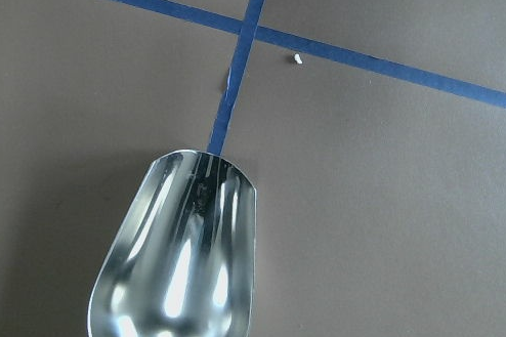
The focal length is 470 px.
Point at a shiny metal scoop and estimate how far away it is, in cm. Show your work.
Position in the image: (172, 292)
Opposite edges: (108, 252), (254, 256)
Apparent size = √((254 − 108)² + (256 − 252)²) = 146 px
Physical size ≈ 9.2 cm
Depth = focal length × physical size / apparent size = 470 × 9.2 / 146 = 29.6 cm
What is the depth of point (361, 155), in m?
0.320
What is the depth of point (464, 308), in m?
0.317
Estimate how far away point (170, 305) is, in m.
0.294
